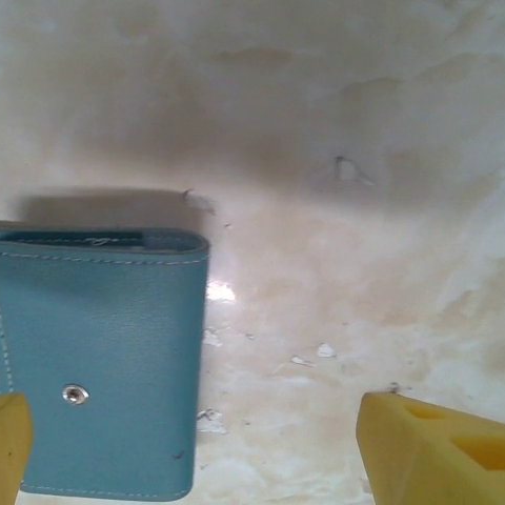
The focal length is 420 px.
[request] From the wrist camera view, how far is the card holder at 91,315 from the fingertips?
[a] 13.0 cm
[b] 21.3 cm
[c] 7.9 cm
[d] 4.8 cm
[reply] [d]
